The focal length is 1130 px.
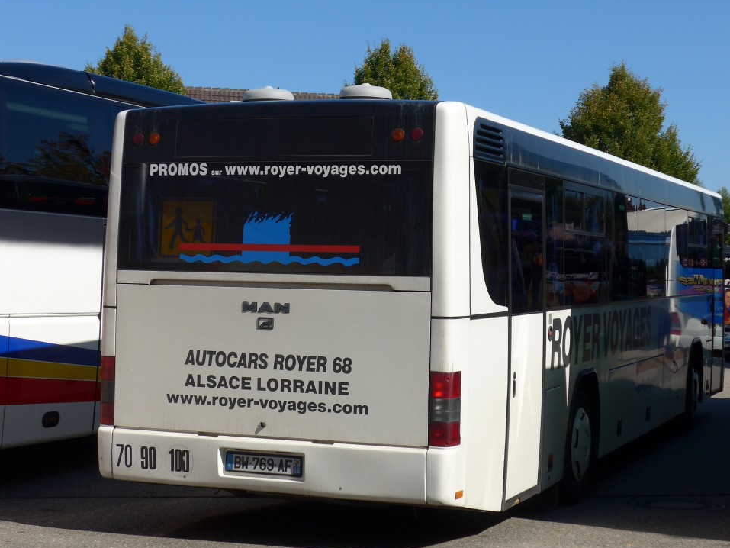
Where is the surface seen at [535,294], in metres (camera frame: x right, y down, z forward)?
(1.26, 0.15, 8.29)

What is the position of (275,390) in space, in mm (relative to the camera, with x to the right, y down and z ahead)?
(-587, 765, 7443)

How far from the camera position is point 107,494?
997cm

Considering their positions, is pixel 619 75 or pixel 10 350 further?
pixel 619 75

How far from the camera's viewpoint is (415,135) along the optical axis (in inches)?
282

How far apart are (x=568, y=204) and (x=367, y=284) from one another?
2.56 meters

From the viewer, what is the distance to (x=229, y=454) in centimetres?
752

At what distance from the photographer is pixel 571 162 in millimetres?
9248

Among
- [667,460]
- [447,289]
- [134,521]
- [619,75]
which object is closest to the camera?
[447,289]

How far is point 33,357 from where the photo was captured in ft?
33.4

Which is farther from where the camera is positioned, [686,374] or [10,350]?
[686,374]

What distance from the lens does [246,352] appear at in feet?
24.7

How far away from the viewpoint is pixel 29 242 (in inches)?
401

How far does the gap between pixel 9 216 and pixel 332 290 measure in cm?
397

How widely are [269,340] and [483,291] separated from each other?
1454 mm

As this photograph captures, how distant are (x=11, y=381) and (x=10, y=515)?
4.53ft

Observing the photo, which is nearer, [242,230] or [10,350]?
[242,230]

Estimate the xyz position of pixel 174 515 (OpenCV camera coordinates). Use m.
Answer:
(-1.50, 1.89, 8.91)

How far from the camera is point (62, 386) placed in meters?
10.5

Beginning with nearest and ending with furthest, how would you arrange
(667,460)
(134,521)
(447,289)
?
(447,289)
(134,521)
(667,460)

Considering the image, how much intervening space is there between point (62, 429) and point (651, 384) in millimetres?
6011

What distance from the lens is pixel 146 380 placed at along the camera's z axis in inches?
307

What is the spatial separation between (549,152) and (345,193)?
2.12 m
